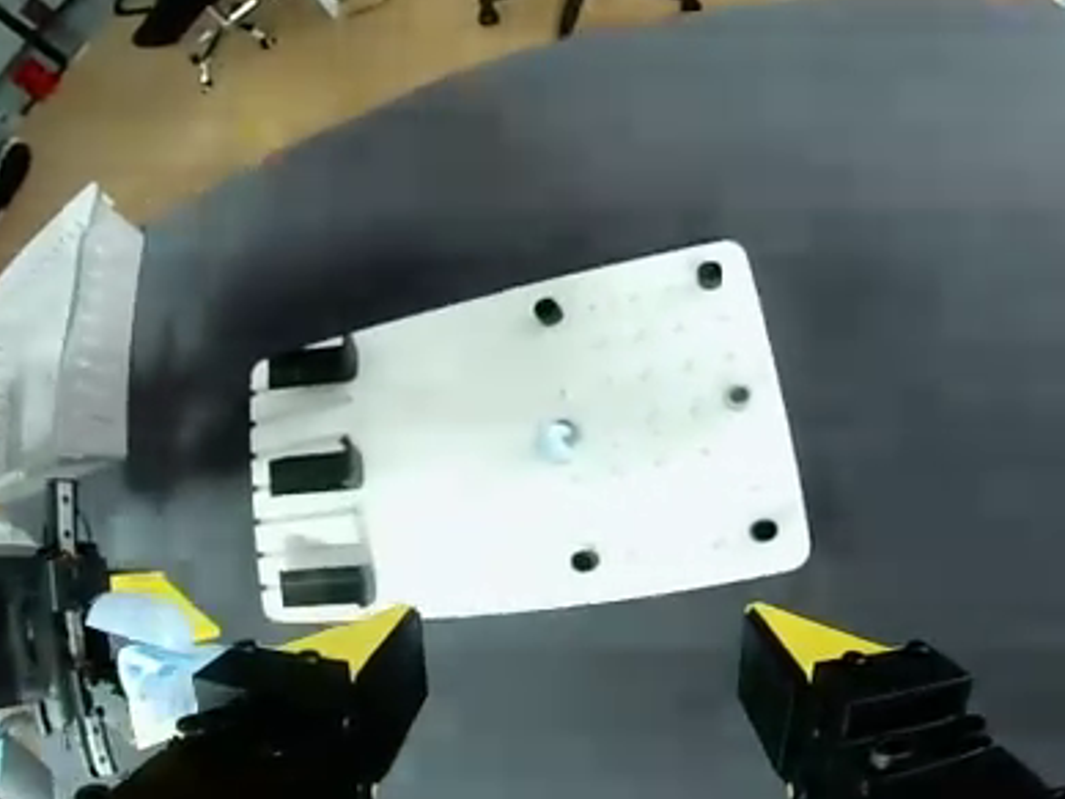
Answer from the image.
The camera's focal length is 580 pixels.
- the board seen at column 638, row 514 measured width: 15.8 centimeters
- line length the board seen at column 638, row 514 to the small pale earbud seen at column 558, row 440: 4.9 centimeters
